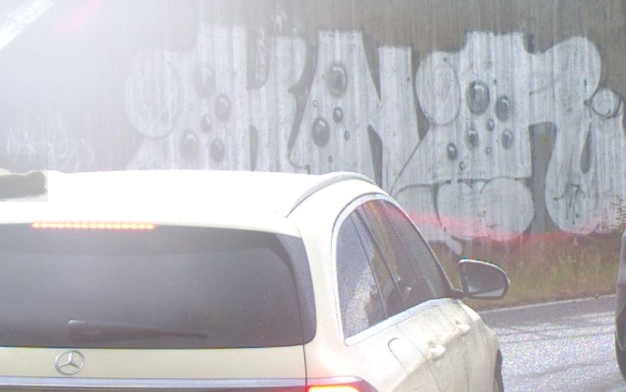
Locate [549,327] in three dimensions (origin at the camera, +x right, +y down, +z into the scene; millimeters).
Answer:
(1719, 944, 18512)

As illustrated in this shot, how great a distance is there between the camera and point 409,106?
22516mm

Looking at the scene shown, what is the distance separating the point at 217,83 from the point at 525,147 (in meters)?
4.07

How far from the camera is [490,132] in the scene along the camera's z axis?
916 inches

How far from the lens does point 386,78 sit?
22370 mm

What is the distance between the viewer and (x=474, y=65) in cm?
2316

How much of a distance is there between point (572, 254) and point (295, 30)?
159 inches

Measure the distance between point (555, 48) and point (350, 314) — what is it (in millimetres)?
17006

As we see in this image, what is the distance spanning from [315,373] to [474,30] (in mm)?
16596

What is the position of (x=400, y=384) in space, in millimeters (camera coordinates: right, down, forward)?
(245, 530, 7200)

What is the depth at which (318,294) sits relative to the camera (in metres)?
6.89

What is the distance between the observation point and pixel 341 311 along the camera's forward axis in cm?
704

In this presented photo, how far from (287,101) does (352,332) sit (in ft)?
46.7

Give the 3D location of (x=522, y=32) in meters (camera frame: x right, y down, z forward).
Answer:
(1.95, -1.50, 23.63)

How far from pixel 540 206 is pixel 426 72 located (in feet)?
6.29

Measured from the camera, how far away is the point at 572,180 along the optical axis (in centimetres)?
2408

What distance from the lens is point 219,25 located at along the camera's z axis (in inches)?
814

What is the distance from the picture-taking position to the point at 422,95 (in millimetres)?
22606
